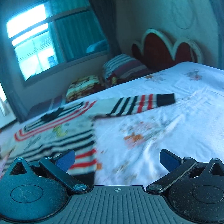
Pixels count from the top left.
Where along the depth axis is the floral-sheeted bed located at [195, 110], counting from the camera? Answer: About 0.4 m.
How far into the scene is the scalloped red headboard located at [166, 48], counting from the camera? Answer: It's about 1.2 m away.
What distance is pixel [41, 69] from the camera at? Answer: 1.9 m, roughly.
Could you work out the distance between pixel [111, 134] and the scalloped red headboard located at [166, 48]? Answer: I get 1.3 m.
